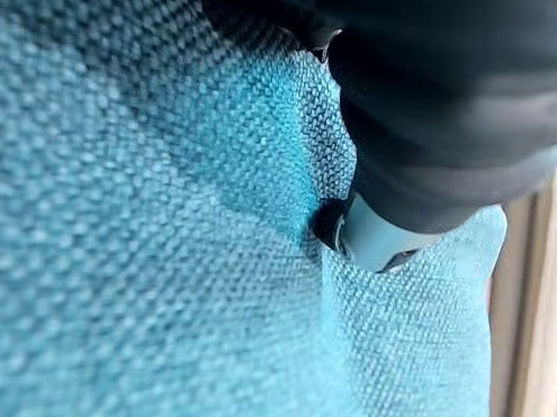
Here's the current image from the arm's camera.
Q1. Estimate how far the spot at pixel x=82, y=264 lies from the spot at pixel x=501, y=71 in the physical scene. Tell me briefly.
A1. 7.8 cm or so.

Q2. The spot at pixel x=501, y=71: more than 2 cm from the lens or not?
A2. yes

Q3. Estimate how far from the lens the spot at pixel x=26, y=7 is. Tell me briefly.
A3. Around 6.5 cm.

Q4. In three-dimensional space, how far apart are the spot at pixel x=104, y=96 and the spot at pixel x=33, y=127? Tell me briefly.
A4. I get 1.6 cm.

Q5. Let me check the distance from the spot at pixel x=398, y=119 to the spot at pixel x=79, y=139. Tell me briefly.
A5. That's roughly 6.2 cm.

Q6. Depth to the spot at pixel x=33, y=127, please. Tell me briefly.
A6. It's 6.4 cm away.

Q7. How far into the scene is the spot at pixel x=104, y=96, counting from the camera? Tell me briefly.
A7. Around 7.4 cm.

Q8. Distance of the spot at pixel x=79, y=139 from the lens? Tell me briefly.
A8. The depth is 6.9 cm.

